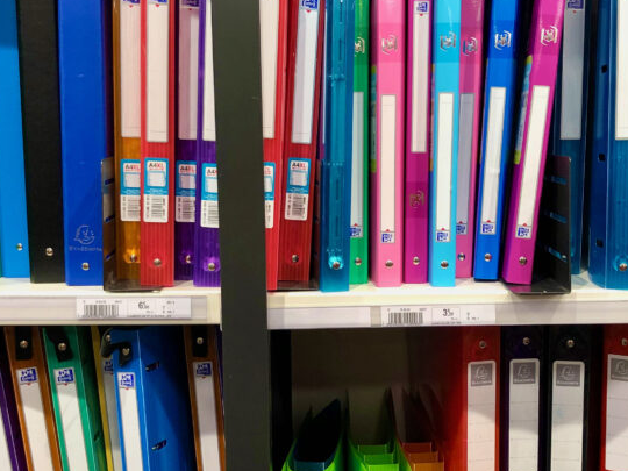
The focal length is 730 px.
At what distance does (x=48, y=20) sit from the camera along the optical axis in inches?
41.8

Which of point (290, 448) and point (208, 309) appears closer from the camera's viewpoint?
point (208, 309)

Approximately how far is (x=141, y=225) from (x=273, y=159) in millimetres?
213

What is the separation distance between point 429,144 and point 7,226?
0.63m

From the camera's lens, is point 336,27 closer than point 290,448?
Yes

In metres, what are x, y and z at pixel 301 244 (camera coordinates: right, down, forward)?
(-0.02, 0.01, 1.04)

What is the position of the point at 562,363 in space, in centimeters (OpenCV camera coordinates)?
(37, 19, 104)

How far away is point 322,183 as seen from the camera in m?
1.02

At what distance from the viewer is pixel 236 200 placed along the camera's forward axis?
0.94 m

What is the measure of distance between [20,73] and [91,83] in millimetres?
115

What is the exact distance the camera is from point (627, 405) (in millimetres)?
1033

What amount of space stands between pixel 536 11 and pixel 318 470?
2.38 ft

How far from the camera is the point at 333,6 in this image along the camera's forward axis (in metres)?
0.99

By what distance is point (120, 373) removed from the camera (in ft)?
3.46

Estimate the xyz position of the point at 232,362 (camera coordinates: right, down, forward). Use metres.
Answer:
(-0.11, 0.17, 0.96)

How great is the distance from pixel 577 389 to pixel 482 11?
0.56 metres

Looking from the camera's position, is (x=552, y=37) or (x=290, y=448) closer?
(x=552, y=37)

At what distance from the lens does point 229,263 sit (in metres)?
0.95

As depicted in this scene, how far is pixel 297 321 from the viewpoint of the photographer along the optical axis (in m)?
1.00

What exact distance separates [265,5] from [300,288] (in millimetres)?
387

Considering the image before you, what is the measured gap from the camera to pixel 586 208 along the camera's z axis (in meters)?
1.07
